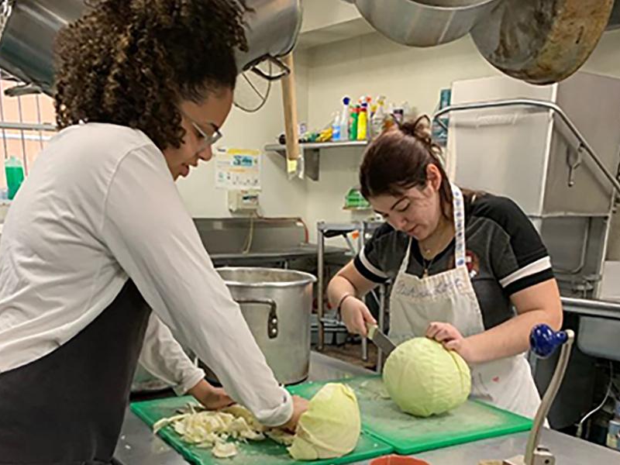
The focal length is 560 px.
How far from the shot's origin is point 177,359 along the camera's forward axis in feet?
3.54

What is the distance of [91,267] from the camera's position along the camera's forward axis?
0.75m

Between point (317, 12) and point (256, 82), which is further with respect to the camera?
point (317, 12)

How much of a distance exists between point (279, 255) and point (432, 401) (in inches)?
105

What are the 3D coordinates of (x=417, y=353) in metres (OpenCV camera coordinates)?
(0.22, 0.24, 1.14)

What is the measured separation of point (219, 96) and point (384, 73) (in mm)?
3360

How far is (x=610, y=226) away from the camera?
2772mm

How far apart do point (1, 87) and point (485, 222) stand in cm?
341

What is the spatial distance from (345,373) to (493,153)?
1.63m

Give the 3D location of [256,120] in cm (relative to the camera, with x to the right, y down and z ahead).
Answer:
(-43, -89, 448)

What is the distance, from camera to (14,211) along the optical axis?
2.57 ft

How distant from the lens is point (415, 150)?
1304mm

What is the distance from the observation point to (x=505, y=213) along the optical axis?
1.31m

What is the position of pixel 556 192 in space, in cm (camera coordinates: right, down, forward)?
(108, -18, 248)

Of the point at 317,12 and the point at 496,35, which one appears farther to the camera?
the point at 317,12

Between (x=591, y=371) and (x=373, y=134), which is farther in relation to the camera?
(x=373, y=134)

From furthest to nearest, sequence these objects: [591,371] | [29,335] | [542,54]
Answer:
[591,371] > [542,54] > [29,335]

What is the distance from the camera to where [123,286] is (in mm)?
771

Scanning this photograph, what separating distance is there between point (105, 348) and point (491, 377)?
0.92 m

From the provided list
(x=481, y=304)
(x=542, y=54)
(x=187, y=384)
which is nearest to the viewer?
(x=542, y=54)

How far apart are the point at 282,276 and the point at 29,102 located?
305cm

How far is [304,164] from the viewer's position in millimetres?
4496

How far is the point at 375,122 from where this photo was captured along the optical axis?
3782mm
